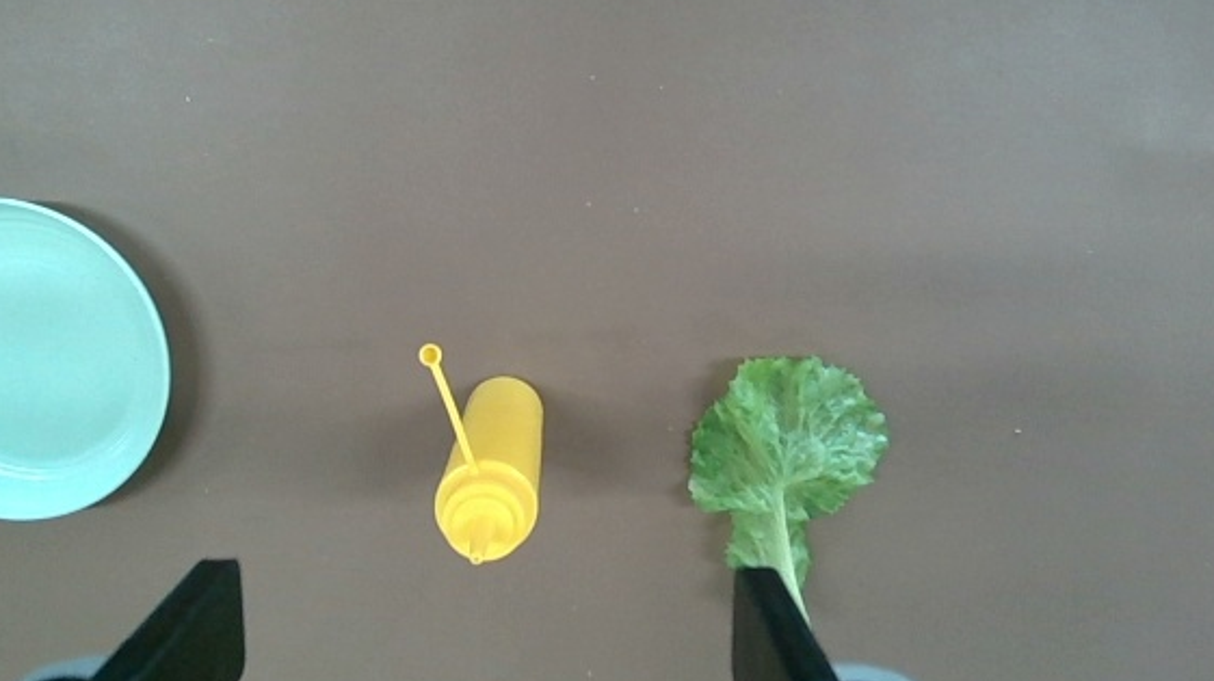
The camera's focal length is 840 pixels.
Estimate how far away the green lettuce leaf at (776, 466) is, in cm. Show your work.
Real size: about 13.3 cm
Opposite edges: (727, 555), (832, 366)
Apparent size = sqrt((832 - 727)^2 + (555 - 366)^2) = 216 px
Depth = focal length * real size / apparent size = 840 * 13.3 / 216 = 51.7 cm
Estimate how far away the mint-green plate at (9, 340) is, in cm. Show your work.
Real size: about 19.7 cm
Opposite edges: (11, 202), (11, 517)
Apparent size = 517 - 202 = 315 px
Depth = focal length * real size / apparent size = 840 * 19.7 / 315 = 52.5 cm
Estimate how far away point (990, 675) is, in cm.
54.9
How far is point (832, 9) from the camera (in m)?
0.478
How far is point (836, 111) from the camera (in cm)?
48.8
